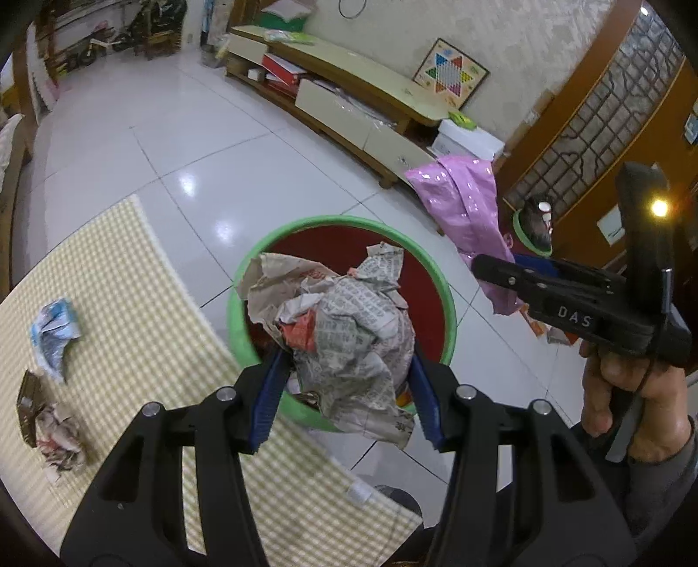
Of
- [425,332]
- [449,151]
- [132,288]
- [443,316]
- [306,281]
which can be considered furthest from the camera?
[449,151]

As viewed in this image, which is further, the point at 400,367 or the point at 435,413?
the point at 400,367

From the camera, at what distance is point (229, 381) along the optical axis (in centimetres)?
21.9

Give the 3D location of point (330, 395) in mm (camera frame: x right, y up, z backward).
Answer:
(-7, -46, -94)

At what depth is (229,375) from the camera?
8.75 inches

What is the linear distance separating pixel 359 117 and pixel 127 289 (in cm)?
111.1

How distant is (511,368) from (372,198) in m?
0.92

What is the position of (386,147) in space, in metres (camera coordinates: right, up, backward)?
(0.164, 0.541, -1.050)

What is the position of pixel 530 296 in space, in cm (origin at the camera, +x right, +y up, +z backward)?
(10.8, -1.3, -13.3)

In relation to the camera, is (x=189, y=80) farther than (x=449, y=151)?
Yes

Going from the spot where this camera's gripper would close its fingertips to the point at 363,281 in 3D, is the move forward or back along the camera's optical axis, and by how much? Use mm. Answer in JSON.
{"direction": "back", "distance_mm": 24}

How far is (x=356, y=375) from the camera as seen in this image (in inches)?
3.45

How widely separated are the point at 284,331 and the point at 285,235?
20.8 cm

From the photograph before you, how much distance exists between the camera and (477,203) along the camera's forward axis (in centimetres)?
16.8

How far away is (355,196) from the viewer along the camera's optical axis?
1086 mm

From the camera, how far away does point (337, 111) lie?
1.08m

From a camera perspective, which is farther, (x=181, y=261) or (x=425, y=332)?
(x=181, y=261)

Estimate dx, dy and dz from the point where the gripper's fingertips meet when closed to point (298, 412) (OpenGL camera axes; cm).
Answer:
(-4.1, -7.9, -6.7)

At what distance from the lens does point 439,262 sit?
1.04m

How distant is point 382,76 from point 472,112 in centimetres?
46.5

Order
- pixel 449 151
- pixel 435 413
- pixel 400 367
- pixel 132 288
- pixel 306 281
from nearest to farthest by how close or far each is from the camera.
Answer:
pixel 435 413, pixel 400 367, pixel 306 281, pixel 132 288, pixel 449 151

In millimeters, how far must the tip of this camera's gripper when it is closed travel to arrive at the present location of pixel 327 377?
40

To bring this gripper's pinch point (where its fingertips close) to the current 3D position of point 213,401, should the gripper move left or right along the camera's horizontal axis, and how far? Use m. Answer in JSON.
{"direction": "left", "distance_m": 0.040}

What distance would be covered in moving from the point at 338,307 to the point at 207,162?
1135 millimetres

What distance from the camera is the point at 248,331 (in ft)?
0.72

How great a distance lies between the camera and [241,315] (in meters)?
0.22

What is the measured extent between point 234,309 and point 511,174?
4.218 ft
